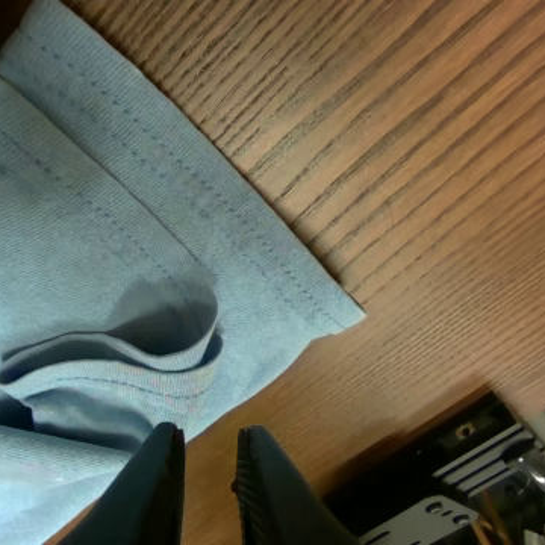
Q: Should the hand be moved left or right to match up with the corner fabric at <26, 285>?
A: left
Q: Would moving the gripper 0.9 inches in its pointing direction leave it still before the corner fabric at <26, 285>? Write 1 for yes and 0 for no.
A: 1
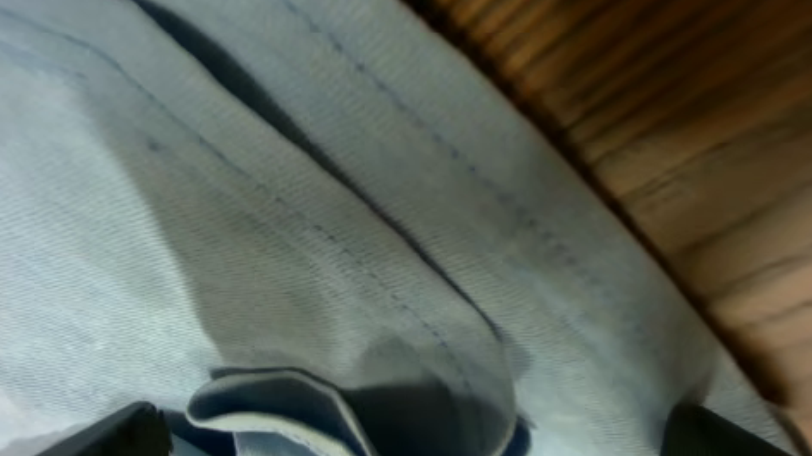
Q: Should the hand be moved left or right to match up with the corner fabric at <279, 241>?
A: left
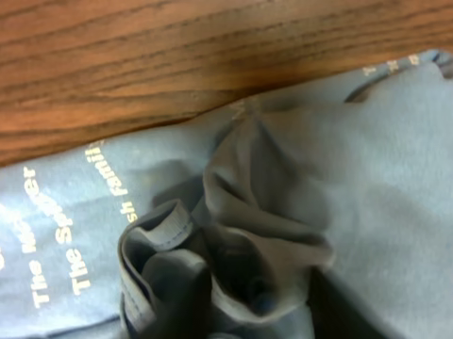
Q: Should the hand be moved left or right to match up with the corner fabric at <322, 177>?
A: right
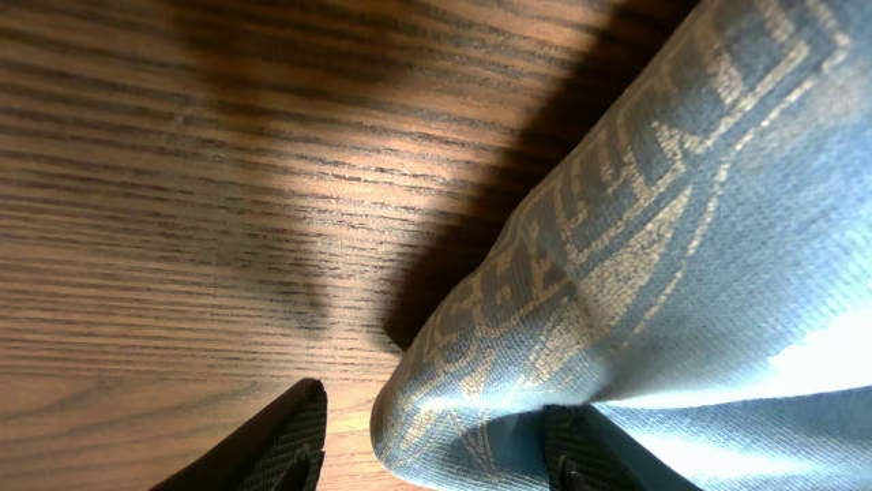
Q: Should the hand be moved left or right to match up with the corner fabric at <661, 302>?
A: right
